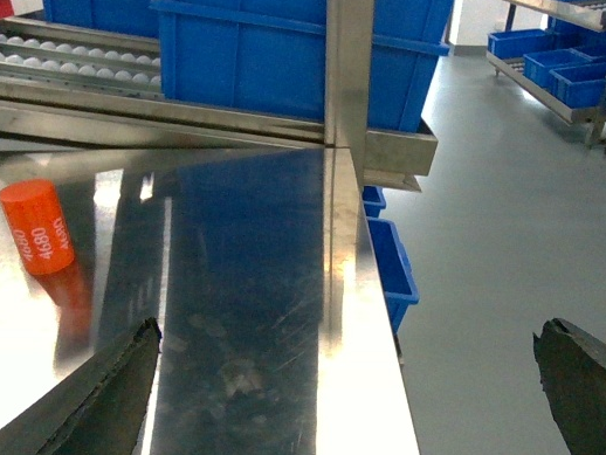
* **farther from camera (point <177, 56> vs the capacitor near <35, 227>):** Point <177, 56>.
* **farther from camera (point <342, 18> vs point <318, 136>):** Point <318, 136>.
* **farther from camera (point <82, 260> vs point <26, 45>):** Point <26, 45>.
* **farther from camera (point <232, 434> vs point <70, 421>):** Point <232, 434>.
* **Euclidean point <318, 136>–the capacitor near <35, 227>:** 47 cm.
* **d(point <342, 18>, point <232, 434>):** 55 cm.
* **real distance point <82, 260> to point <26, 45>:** 81 cm.
